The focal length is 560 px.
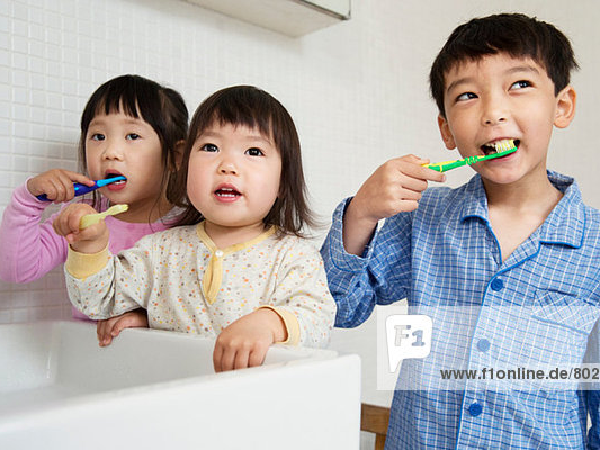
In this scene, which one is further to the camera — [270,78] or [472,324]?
[270,78]

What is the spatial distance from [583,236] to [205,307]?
1.55 feet

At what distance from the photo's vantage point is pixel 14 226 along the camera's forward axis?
0.67 meters

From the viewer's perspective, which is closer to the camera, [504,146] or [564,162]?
[504,146]

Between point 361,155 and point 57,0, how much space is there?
0.75 meters

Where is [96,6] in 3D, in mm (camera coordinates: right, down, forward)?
(-326, -351, 900)

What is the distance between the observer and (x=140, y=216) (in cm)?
83

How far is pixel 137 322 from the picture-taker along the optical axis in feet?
2.14

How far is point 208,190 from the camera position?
654mm

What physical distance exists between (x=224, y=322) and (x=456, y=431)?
1.05ft

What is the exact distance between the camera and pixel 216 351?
0.46 meters

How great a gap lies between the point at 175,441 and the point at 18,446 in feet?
0.26

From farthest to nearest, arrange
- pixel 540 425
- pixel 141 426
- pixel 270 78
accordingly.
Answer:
pixel 270 78 → pixel 540 425 → pixel 141 426

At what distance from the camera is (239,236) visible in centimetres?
69

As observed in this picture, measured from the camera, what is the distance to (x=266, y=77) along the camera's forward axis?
1154mm

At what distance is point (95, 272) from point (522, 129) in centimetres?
53

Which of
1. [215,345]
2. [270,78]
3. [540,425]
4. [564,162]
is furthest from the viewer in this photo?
[564,162]

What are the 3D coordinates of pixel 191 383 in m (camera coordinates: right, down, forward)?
(-0.06, 0.09, 0.32)

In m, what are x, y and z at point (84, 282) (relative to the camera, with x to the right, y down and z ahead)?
(-0.23, 0.06, 0.60)

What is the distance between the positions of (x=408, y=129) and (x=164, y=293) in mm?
1026

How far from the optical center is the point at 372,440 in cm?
132

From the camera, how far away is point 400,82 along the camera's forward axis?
4.89 feet

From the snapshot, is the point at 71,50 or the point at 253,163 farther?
the point at 71,50
